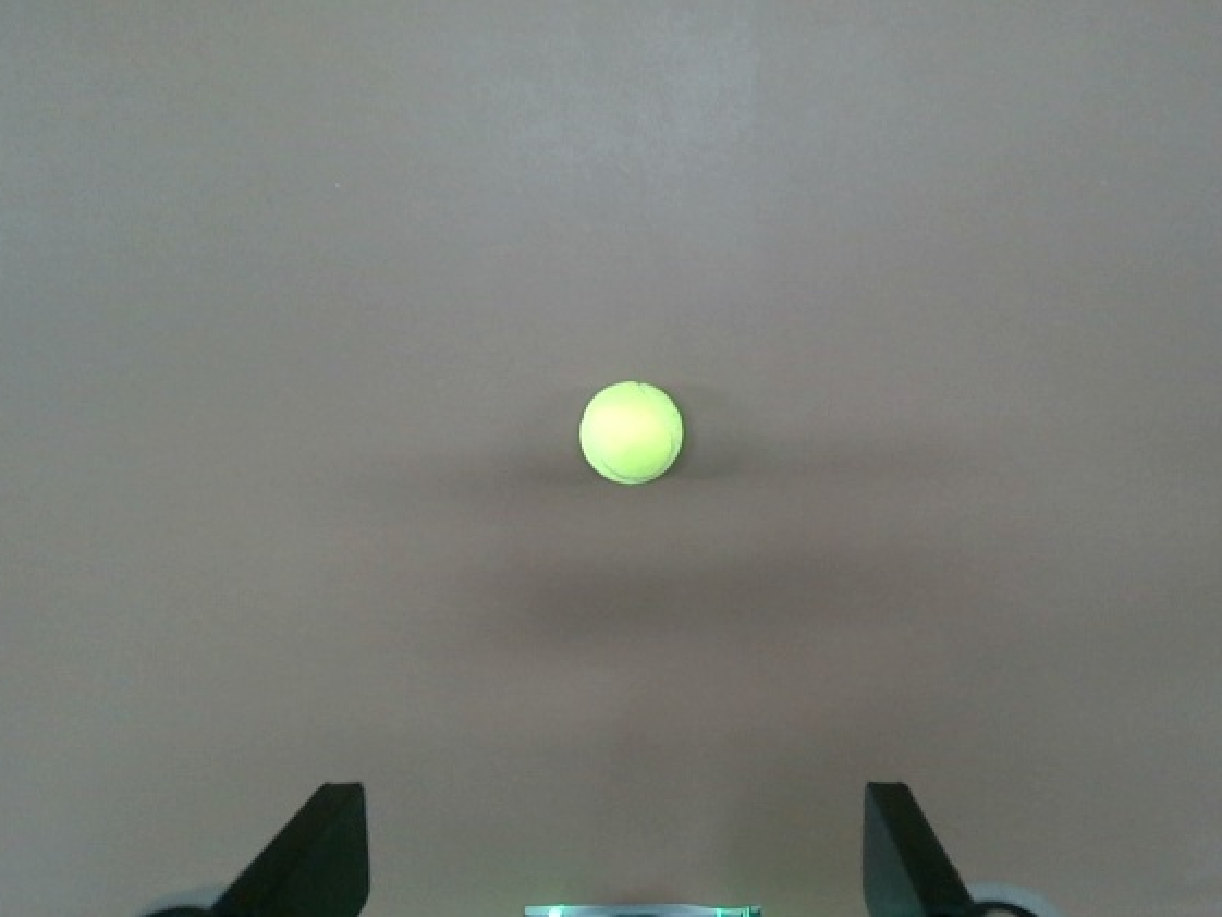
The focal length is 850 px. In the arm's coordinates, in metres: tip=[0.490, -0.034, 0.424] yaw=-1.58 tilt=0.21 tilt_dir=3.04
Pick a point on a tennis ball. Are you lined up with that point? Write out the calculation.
Tennis ball: pixel (632, 430)
Where the gripper would land: (664, 399)
Error right in the image ≈ -0.019 m
Error up in the image ≈ -0.015 m
Image right, in the arm's axes = (cos(yaw), sin(yaw)) = (cos(-1.58), sin(-1.58)) = (-0.009, -1.000)
Image up, in the arm's axes = (-sin(yaw), cos(yaw)) = (1.000, -0.009)
Move = error right × image right + error up × image up = -0.019 × (-0.009, -1.000) + (-0.015) × (1.000, -0.009) = (-0.015, 0.019) m
New position = tip + move = (0.490, -0.034) + (-0.015, 0.019) = (0.475, -0.015) m
Length of the move = √((-0.015)² + 0.019²) = 0.024 m
Lined up (within 0.02 m)? 0.024 ≥ 0.02, so no
